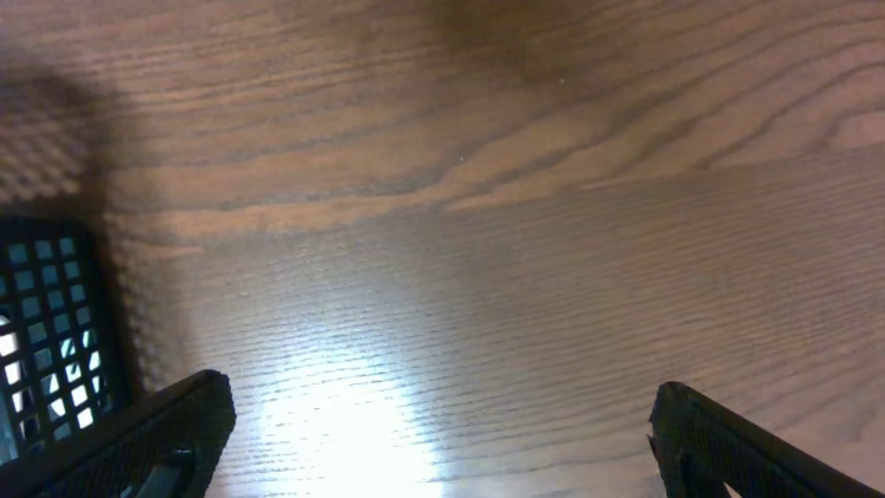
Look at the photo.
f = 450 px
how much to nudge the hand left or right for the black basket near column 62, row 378 Left 18.3 cm
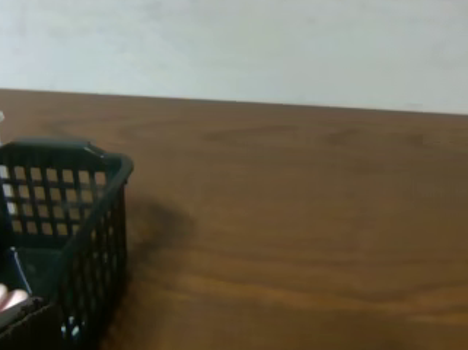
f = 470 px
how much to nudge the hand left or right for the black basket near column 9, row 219 Left 20.0 cm
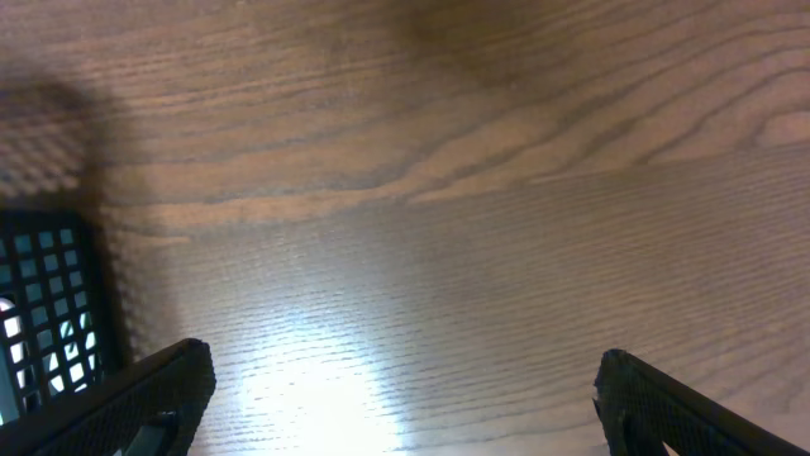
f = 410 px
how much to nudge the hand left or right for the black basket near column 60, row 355 Left 18.2 cm
